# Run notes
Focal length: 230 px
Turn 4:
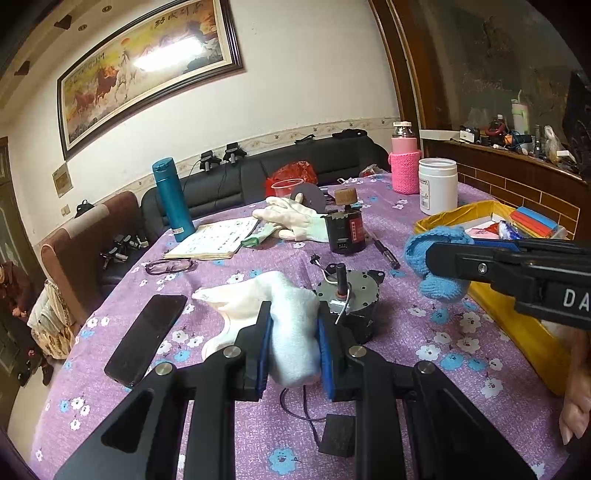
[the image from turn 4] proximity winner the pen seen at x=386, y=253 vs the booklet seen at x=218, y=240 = the pen
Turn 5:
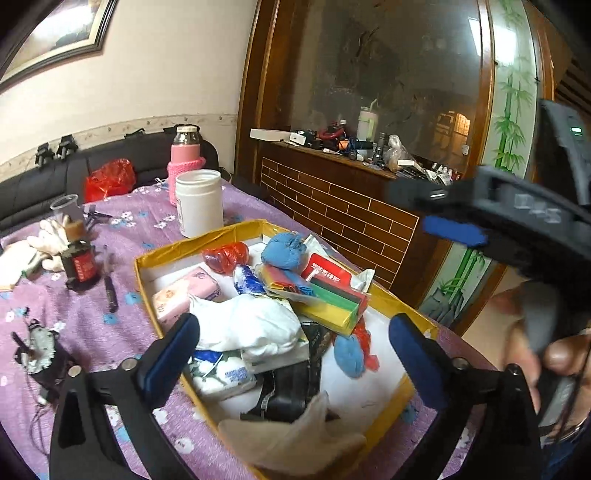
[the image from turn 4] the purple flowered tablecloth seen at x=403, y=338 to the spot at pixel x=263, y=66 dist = 185.4 centimetres
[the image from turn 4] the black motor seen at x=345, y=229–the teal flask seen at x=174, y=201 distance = 44.1 centimetres
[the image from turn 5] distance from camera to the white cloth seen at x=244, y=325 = 14.5 centimetres
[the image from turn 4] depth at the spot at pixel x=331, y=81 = 139.9 centimetres
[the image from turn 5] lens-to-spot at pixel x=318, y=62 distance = 104.3 centimetres
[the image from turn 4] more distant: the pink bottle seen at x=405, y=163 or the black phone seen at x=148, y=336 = the pink bottle
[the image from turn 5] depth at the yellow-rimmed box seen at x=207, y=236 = 32.1 centimetres
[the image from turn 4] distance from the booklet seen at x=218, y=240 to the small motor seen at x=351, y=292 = 38.1 centimetres
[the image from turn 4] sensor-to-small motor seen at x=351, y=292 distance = 18.1 centimetres
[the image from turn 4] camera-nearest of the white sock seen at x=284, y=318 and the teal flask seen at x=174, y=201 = the white sock
